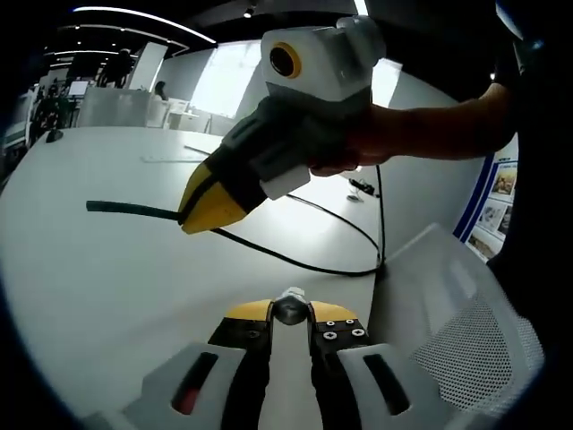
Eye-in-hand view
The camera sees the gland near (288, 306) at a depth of 113 mm.
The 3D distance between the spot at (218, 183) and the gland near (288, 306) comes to 94 mm.
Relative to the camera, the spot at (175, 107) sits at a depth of 2615 mm.
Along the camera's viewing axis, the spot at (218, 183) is 121 mm out.
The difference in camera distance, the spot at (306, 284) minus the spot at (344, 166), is 100 mm.
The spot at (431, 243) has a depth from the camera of 325 mm.
